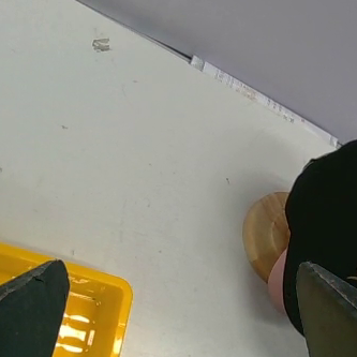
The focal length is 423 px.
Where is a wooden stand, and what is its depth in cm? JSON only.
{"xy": [263, 232], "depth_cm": 61.8}
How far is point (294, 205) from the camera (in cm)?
51.8
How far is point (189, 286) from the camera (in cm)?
55.9
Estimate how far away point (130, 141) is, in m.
0.58
